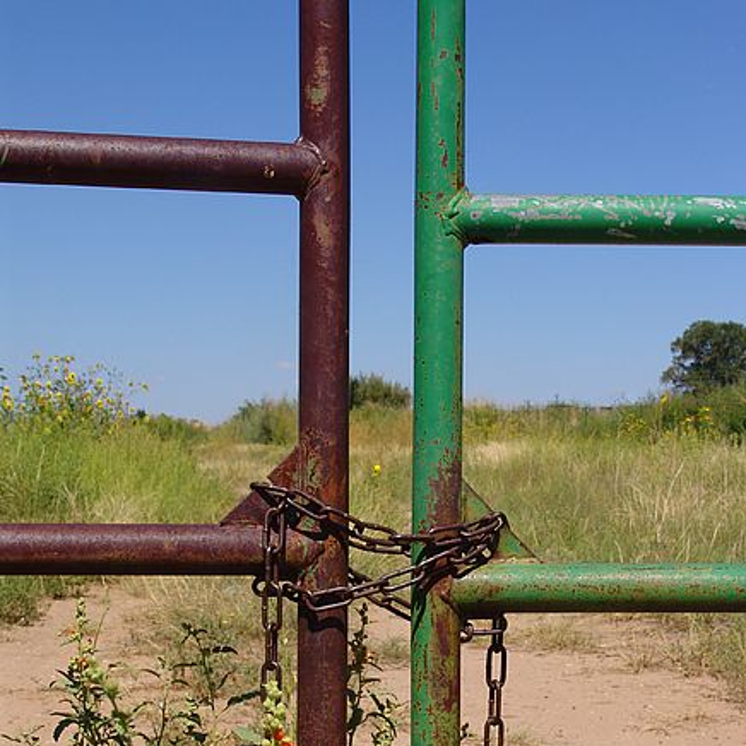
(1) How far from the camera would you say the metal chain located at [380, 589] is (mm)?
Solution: About 2421 mm from the camera.
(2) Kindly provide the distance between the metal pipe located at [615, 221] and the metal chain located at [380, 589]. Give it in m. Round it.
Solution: Around 0.52 m.
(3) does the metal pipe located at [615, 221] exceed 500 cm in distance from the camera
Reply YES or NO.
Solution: NO.
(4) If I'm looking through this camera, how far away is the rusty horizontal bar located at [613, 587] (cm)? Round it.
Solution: The rusty horizontal bar located at [613, 587] sits about 238 cm away.
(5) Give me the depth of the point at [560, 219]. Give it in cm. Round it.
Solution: It's 236 cm away.
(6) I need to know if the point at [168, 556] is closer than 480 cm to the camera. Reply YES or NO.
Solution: YES.
